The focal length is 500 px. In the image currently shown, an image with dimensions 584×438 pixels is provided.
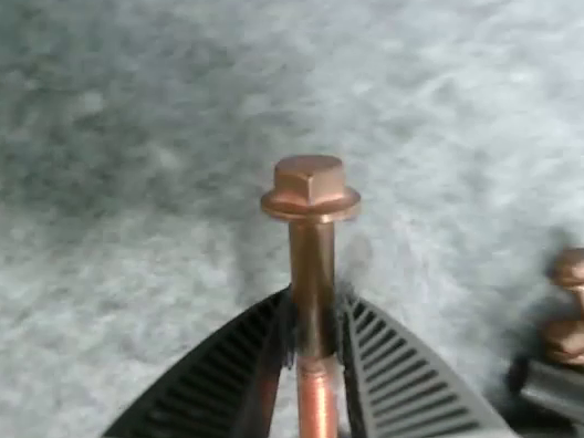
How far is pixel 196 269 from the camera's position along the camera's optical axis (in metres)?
0.15

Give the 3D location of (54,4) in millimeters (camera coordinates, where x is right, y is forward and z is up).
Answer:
(-62, 136, 56)

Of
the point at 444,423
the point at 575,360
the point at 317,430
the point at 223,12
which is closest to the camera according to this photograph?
the point at 444,423

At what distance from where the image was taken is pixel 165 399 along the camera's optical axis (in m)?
0.09

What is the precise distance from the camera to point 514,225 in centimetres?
18.0

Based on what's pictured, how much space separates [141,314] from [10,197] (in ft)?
0.15

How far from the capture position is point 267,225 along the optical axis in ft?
0.50

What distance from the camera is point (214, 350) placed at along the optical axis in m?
0.11

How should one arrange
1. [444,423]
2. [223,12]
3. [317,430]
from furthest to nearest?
[223,12], [317,430], [444,423]

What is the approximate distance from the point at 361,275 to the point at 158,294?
0.207ft

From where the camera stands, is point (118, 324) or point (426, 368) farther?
point (118, 324)

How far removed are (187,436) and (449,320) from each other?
0.372 ft

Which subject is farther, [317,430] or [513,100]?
[513,100]

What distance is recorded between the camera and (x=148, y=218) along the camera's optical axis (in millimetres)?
142

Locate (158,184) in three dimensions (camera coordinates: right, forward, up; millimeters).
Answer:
(-38, 143, 10)

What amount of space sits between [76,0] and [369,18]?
0.09 m

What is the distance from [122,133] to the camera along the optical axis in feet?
0.46

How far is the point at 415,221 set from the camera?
0.17 meters

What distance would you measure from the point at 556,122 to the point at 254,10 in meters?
0.12

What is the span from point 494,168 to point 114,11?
13.2 centimetres

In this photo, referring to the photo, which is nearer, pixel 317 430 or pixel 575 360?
pixel 317 430

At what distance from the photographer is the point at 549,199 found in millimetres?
185

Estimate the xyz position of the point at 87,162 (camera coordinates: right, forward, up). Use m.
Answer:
(-0.055, 0.138, 0.015)
